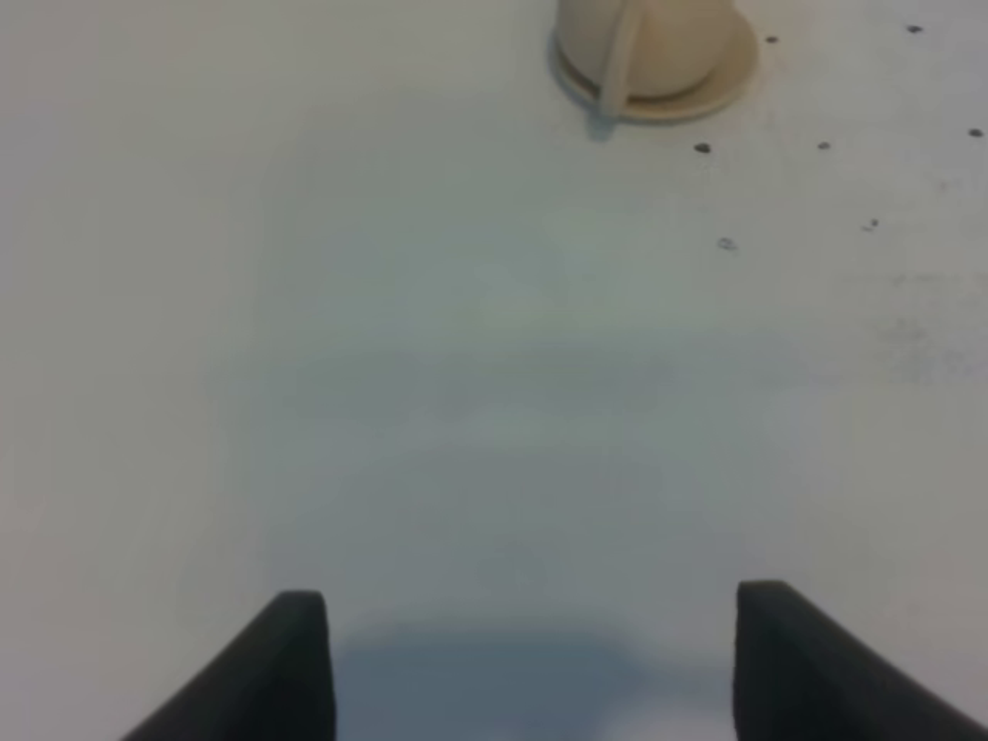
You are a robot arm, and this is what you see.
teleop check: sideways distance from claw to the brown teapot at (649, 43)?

right 6.9 centimetres

